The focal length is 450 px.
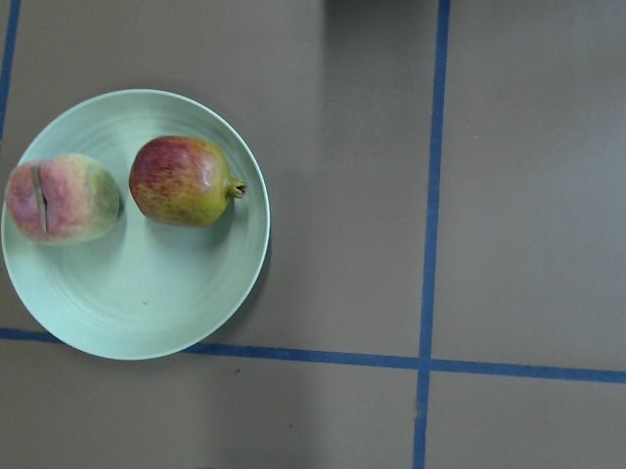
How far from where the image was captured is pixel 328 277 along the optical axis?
396 millimetres

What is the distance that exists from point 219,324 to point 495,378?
236 millimetres

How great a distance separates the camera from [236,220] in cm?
39.4

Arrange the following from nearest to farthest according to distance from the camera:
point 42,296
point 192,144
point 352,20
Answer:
point 192,144 → point 42,296 → point 352,20

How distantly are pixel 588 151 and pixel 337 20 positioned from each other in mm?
251

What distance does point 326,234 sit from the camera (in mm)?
398

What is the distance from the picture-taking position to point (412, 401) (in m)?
0.385

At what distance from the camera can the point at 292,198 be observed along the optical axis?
15.82 inches

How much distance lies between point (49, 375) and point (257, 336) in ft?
0.622

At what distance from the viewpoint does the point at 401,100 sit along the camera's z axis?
404 millimetres

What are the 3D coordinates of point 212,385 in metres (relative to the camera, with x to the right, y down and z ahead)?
(-0.088, 0.133, 0.393)

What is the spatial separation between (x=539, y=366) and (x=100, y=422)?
0.382 metres

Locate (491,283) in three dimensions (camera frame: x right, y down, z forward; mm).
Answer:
(152, 44, 389)

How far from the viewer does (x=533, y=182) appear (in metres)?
0.393

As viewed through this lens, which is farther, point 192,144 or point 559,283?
point 559,283

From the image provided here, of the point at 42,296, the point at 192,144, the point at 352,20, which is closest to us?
the point at 192,144

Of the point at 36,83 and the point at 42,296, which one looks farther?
the point at 36,83

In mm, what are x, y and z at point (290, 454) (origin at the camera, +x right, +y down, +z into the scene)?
(-21, 190, 386)

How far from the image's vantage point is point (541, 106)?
398 millimetres

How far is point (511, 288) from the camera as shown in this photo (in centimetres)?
38.8

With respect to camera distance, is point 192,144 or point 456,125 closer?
point 192,144

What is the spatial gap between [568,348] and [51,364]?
17.71 inches

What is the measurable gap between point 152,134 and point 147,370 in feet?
0.688
